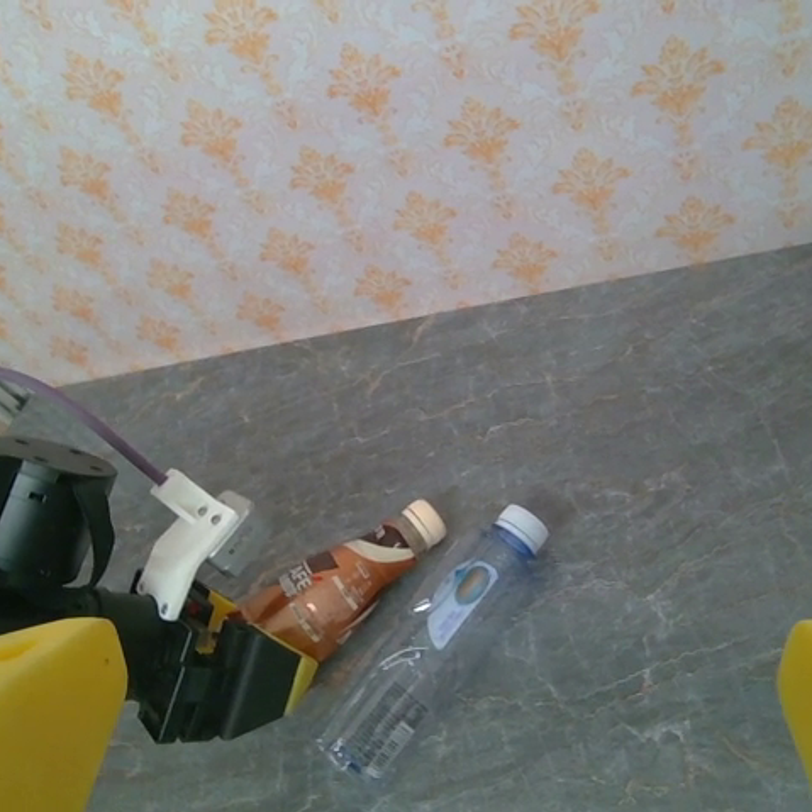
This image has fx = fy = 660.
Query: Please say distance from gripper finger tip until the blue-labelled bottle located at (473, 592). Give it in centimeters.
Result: 34.0 cm
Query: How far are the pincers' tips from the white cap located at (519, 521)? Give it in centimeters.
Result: 32.3 cm
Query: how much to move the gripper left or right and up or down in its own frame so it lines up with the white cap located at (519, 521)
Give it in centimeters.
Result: right: 4.3 cm; down: 17.4 cm
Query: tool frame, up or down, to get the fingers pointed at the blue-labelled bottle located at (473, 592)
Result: down
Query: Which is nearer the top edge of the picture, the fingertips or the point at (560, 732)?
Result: the fingertips
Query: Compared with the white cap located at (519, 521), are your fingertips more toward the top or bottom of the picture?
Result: bottom
